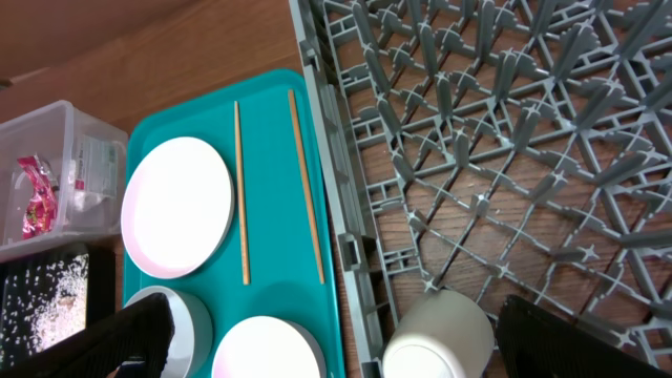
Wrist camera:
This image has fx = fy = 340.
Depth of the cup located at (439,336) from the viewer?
It's roughly 22.4 centimeters from the lens.
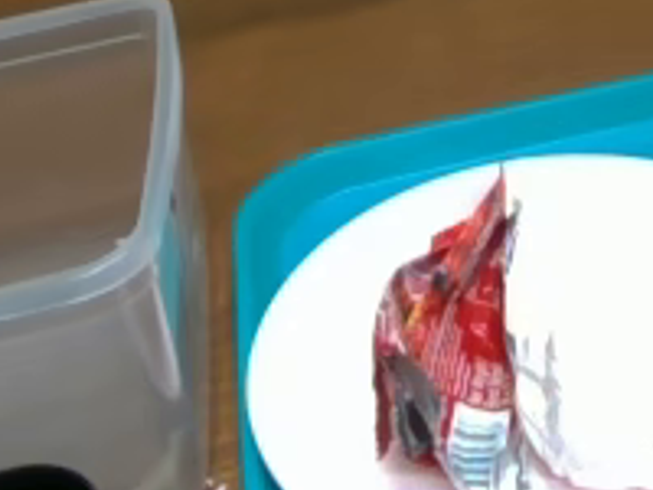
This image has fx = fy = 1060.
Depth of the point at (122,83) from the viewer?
It's roughly 41.6 centimeters from the lens.
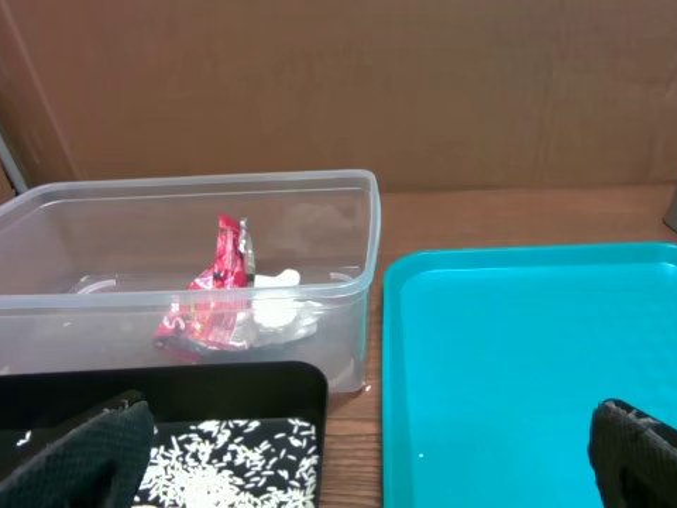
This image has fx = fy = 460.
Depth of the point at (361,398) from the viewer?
It's roughly 31.0 centimeters from the lens.
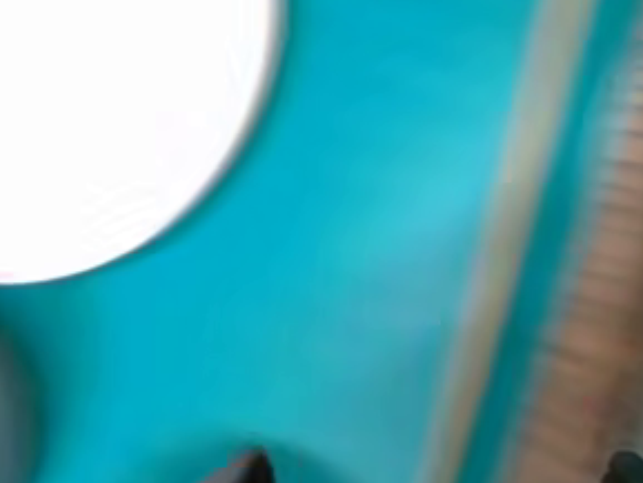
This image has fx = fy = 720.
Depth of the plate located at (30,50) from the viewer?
It's roughly 28.8 centimeters from the lens.
